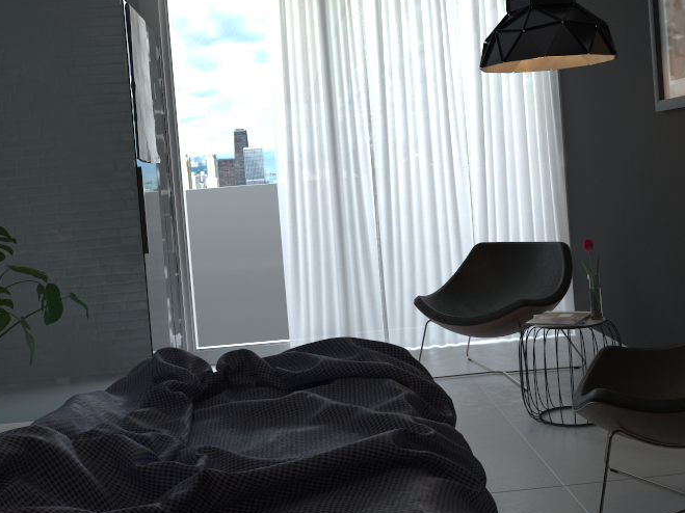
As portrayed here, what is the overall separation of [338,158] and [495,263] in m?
1.21

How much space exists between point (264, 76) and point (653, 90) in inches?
99.6

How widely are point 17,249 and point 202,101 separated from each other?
67.0 inches

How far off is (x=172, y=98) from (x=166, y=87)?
7 cm

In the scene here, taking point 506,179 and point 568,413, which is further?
point 506,179

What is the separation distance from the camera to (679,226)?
13.6 ft

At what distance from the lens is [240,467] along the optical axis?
207 cm

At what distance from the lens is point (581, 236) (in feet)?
18.5

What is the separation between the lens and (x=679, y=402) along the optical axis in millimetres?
2616

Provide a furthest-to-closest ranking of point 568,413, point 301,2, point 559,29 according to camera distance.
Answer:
point 301,2 → point 568,413 → point 559,29

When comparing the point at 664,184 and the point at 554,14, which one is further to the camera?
the point at 664,184

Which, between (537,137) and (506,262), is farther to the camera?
(537,137)

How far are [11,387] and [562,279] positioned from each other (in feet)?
9.44

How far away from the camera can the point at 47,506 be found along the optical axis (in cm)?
177

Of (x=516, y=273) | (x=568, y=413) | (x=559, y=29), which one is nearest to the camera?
(x=559, y=29)

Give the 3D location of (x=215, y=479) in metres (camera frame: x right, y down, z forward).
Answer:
(-0.25, 0.44, 1.85)

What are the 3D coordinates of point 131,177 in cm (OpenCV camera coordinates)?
(-105, -40, 461)

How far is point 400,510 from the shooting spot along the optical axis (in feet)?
5.70

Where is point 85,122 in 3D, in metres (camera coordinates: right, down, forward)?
(-1.27, -0.67, 4.57)

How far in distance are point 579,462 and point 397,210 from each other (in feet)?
8.55

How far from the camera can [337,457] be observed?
1.91 m

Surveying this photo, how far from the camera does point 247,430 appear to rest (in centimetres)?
241

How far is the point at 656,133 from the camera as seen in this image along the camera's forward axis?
4.30 metres
